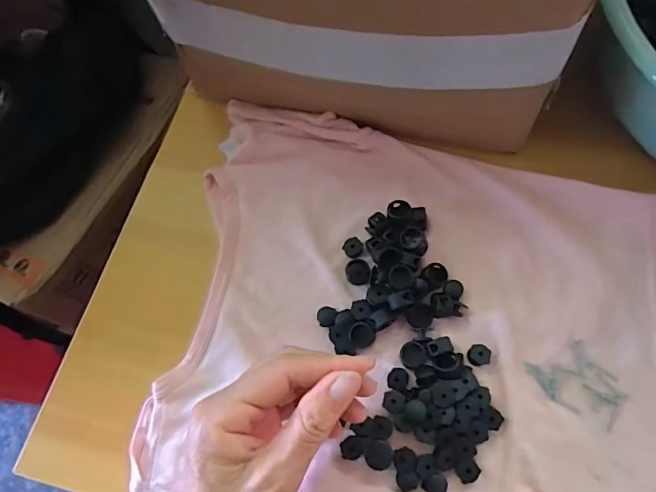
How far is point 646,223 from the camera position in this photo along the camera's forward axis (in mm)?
307

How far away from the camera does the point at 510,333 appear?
0.955 feet

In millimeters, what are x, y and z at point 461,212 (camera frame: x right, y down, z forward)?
(98, -25, 323)

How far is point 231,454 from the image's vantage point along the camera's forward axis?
20.8cm

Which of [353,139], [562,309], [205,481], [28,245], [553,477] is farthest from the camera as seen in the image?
[28,245]

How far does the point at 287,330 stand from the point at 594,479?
0.210m

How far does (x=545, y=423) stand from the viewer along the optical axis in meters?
0.271

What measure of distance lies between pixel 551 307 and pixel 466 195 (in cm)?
9.8

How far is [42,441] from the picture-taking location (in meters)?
0.300

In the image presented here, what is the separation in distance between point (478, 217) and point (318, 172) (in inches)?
4.88

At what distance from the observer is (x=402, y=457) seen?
10.53 inches

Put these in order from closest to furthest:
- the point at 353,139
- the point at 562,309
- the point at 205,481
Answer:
the point at 205,481 < the point at 562,309 < the point at 353,139

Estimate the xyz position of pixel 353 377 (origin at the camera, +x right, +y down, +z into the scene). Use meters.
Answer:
(0.013, 0.064, 0.218)

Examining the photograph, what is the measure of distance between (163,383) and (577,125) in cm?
36.1

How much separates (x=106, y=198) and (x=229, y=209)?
15.7 cm

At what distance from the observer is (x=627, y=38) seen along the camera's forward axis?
266 millimetres

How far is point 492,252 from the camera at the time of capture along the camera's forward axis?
1.024 feet

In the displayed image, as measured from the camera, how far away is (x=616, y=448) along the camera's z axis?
267 millimetres

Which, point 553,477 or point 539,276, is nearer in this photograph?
point 553,477

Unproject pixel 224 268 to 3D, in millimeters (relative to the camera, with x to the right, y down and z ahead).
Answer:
(-73, 16, 324)

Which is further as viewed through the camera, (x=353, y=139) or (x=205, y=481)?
(x=353, y=139)

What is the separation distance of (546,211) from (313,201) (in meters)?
0.170

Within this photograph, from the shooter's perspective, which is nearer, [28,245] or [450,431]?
[450,431]
